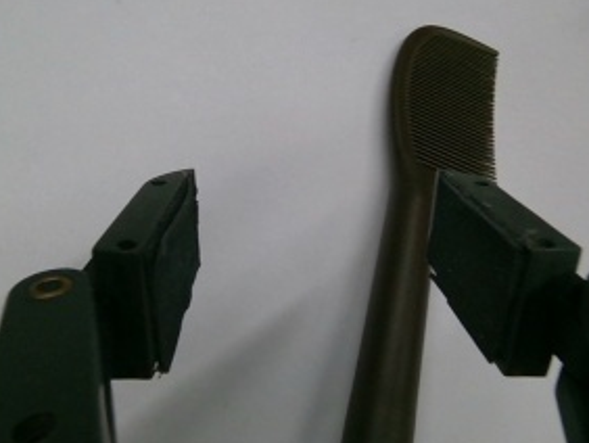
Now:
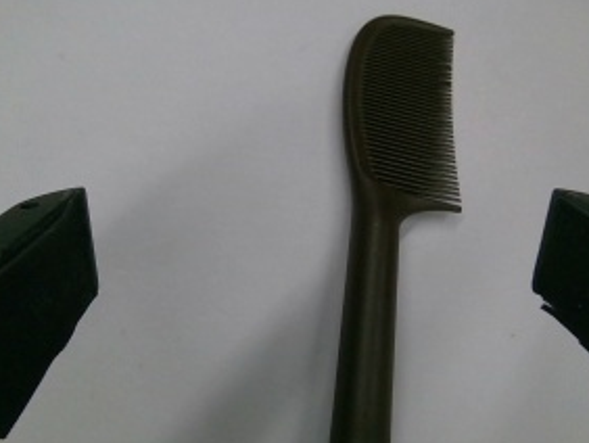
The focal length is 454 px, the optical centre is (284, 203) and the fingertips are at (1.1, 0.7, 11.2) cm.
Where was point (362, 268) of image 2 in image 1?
[400, 237]
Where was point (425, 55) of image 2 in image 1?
[469, 65]
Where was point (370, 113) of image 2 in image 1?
[416, 104]
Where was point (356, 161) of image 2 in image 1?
[399, 142]
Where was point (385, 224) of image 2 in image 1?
[425, 200]
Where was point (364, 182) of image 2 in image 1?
[406, 161]
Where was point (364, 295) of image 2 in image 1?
[400, 262]
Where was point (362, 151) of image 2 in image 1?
[406, 135]
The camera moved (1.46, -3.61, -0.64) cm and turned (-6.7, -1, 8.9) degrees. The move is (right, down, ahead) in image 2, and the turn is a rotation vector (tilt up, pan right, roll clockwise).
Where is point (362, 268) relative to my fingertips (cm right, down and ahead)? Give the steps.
Same point in image 1: (400, 237)
Lens distortion: small
Without the rotation = (400, 237) rotated by (6.7, 1, -8.9) degrees = (408, 165)
Parallax in y = 165 − 268 = -103 px
Pixels from centre = 165 − 203 = -38 px
Depth = (focal length × move down − pixels from centre × move ahead) ÷ parallax = (454 × (-3.61) − (-38) × (-0.64)) ÷ (-103) = (-1638.94 − 24.32) ÷ (-103) = -1663.26 ÷ (-103) = 16.1 cm
Right of the camera = (x − centre x) × depth ÷ focal length = (362 − 284) × 16.1 ÷ 454 = 2.8 cm
Down from the camera = (y − centre y) × depth ÷ focal length = (268 − 203) × 16.1 ÷ 454 = 2.3 cm
From the fingertips = (right, down, depth) − fingertips = (2.8, 2.3, 16.1) − (1.1, 0.7, 11.2) = (1.7, 1.6, 4.9) cm
Between the fingers? no
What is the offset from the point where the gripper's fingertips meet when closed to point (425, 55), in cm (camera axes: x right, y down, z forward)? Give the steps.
Same point in image 1: (469, 65)
Lens distortion: small
Without the rotation = (469, 65) rotated by (6.7, 1, -8.9) degrees = (458, -26)
Parallax in y = -26 − 55 = -81 px
Pixels from centre = -26 − 203 = -229 px
Depth = (focal length × move down − pixels from centre × move ahead) ÷ parallax = (454 × (-3.61) − (-229) × (-0.64)) ÷ (-81) = (-1638.94 − 146.56) ÷ (-81) = -1785.5 ÷ (-81) = 22.0 cm
Right of the camera = (x − centre x) × depth ÷ focal length = (425 − 284) × 22.0 ÷ 454 = 6.8 cm
Down from the camera = (y − centre y) × depth ÷ focal length = (55 − 203) × 22.0 ÷ 454 = -7.2 cm
From the fingertips = (right, down, depth) − fingertips = (6.8, -7.2, 22.0) − (1.1, 0.7, 11.2) = (5.7, -7.9, 10.8) cm
Between the fingers? no
